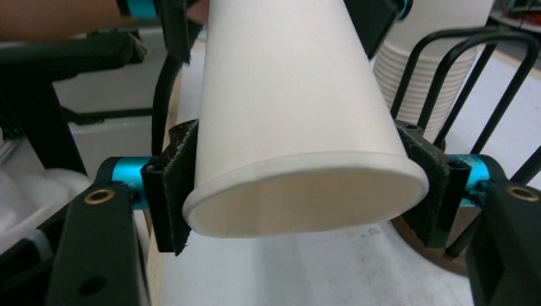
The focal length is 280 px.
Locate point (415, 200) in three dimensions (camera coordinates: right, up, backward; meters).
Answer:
(0.046, -0.015, -0.088)

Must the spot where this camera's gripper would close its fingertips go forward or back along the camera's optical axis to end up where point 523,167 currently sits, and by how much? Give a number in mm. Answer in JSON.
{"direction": "forward", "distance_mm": 23}

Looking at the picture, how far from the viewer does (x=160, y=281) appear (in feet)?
0.63

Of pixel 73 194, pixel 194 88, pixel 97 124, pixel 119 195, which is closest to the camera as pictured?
pixel 119 195

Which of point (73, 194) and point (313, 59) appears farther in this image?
point (73, 194)

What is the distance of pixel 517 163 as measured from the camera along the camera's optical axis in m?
0.27

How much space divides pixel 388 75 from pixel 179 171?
20.8 cm

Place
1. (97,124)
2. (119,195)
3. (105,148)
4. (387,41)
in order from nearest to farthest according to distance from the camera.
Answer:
1. (119,195)
2. (387,41)
3. (105,148)
4. (97,124)

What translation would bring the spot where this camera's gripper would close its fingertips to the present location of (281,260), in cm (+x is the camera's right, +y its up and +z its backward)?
(-0.1, -7.2, -9.0)

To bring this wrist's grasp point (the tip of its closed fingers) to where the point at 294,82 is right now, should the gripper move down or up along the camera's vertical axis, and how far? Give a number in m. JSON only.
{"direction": "up", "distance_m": 0.026}

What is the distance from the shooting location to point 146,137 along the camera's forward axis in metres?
1.34

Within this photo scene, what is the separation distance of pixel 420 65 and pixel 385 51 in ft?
0.10

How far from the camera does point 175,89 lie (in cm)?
39.4

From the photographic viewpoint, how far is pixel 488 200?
0.07 m

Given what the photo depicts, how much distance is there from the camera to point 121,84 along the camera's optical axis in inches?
65.86

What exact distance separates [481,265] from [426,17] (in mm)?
187

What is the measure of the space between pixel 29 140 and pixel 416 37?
0.52 meters

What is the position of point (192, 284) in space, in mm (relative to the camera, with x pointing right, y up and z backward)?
(-54, -91, -190)

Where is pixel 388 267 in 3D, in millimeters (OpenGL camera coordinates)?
(84, -82, -196)

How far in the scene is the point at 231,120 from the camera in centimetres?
7.8

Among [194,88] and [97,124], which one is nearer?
[194,88]

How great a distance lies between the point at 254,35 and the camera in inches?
3.41

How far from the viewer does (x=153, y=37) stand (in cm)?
220.2

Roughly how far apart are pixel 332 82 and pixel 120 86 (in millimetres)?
1864

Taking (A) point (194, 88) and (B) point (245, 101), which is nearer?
(B) point (245, 101)

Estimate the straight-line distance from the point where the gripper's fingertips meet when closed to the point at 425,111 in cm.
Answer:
12.6

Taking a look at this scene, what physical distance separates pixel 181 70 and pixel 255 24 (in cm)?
38.8
